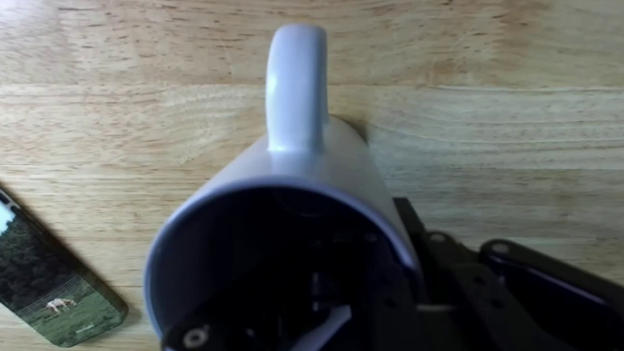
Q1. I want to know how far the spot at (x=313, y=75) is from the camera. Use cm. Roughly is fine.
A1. 11

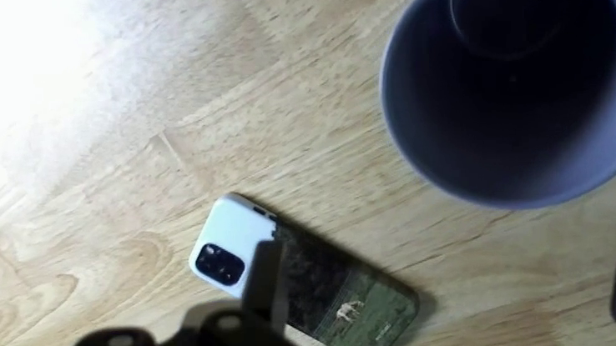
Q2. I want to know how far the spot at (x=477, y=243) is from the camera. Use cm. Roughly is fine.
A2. 37

